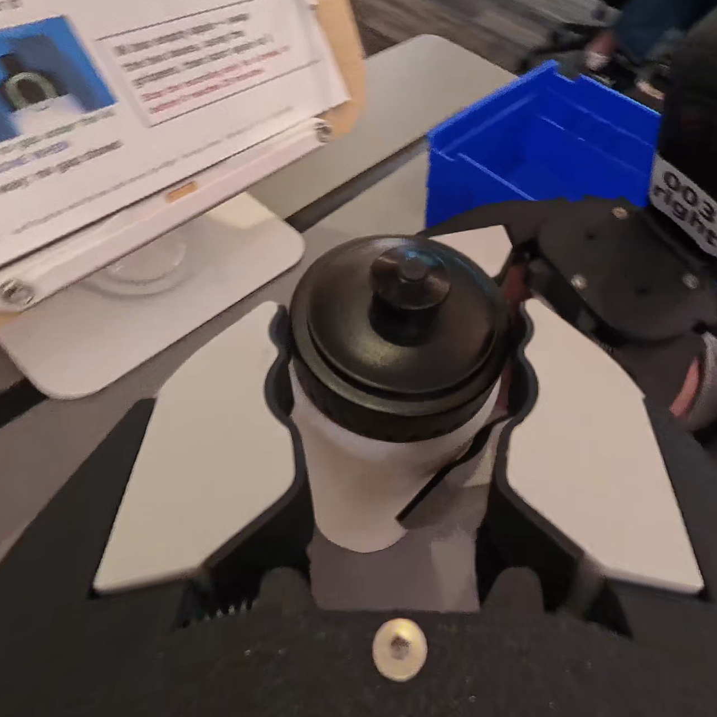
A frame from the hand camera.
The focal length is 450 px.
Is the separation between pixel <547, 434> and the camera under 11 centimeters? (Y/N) Y
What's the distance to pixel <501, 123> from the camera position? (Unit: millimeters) 423 millimeters from the camera.
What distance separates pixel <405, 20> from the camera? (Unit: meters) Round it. About 2.10 meters from the camera.
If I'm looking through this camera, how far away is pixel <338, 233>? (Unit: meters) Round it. Roughly 0.43 meters.
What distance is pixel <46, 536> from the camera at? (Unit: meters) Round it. It's roughly 0.07 meters from the lens.
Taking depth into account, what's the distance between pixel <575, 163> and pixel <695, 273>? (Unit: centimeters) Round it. About 37 centimeters.
